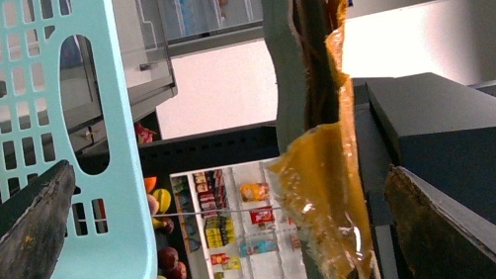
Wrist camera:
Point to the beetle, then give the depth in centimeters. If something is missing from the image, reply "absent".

absent

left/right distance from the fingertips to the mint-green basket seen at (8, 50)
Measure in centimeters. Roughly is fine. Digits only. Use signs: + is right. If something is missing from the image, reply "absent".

-16

